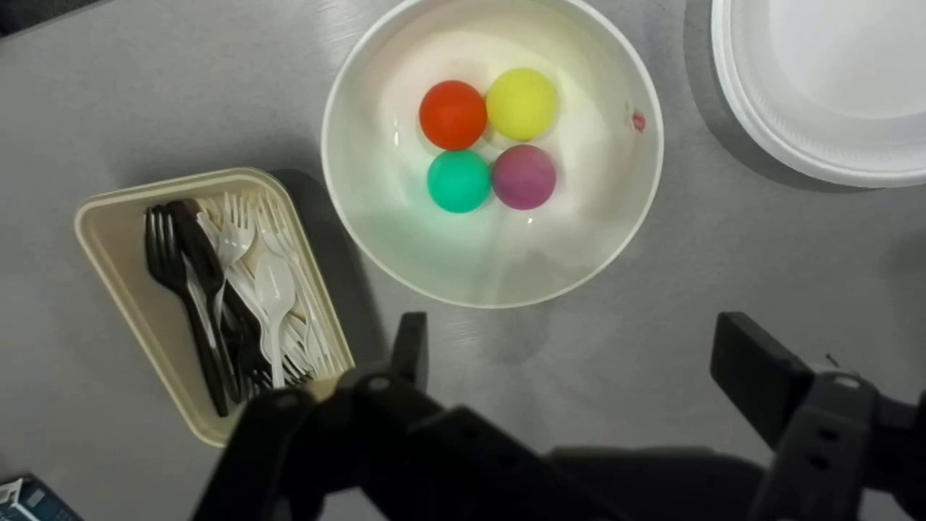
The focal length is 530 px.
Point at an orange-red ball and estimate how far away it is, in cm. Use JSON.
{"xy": [453, 114], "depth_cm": 30.2}
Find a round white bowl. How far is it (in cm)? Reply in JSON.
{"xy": [492, 270], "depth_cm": 34.1}
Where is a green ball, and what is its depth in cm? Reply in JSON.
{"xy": [459, 181], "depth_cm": 31.9}
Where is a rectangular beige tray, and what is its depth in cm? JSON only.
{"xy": [119, 235], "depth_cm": 37.2}
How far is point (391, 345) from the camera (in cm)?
44.1
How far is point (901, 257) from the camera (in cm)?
36.3
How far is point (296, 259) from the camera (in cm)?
38.9
